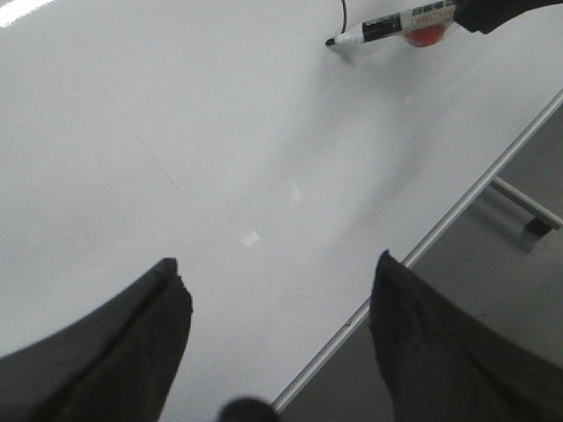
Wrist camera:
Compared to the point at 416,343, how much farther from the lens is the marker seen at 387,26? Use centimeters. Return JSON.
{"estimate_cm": 23.0}

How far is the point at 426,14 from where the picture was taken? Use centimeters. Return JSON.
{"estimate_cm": 30.8}

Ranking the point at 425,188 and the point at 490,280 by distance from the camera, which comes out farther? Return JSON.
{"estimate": "point at 490,280"}

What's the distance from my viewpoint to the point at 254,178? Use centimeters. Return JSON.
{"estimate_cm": 34.3}

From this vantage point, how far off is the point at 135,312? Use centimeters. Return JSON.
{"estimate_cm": 8.6}

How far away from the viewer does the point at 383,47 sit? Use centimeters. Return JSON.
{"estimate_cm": 37.6}

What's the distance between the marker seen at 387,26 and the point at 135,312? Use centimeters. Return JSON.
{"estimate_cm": 29.6}

